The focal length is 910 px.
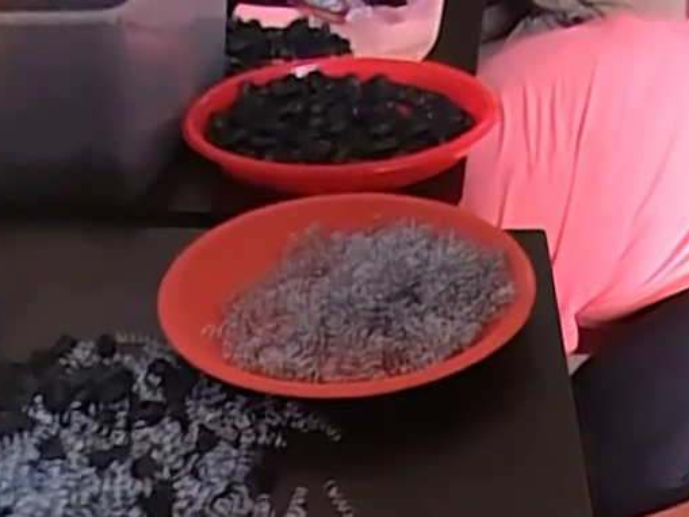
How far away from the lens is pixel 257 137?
73.1cm

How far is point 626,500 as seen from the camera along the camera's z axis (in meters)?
0.82

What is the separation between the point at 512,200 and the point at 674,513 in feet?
1.84

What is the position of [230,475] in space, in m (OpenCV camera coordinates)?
(-0.049, 0.094, 0.396)

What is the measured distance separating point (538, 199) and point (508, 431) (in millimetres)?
423

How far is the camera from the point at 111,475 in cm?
39.8

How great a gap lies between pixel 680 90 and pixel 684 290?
0.20 metres

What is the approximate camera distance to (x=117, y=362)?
47.5 centimetres

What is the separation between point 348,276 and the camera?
1.649ft

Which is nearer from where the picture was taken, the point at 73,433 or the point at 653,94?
the point at 73,433

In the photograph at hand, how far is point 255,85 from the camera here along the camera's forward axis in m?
0.84

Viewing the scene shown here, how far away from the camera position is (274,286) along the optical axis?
520 mm

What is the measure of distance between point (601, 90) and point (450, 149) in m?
0.29

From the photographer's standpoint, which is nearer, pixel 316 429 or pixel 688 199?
pixel 316 429

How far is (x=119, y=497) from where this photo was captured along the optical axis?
389 millimetres

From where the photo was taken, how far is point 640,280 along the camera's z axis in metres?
0.88

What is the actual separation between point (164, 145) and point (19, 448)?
0.942ft

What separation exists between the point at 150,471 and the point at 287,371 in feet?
0.27

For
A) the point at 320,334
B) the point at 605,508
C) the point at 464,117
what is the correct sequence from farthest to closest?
the point at 605,508, the point at 464,117, the point at 320,334

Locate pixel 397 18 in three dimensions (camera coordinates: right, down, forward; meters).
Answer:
(0.063, -0.286, 1.082)

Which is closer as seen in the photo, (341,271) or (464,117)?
(341,271)

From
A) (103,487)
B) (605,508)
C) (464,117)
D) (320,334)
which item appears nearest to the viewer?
(103,487)

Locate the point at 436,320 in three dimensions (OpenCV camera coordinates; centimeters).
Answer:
(4.6, 3.1, 45.7)
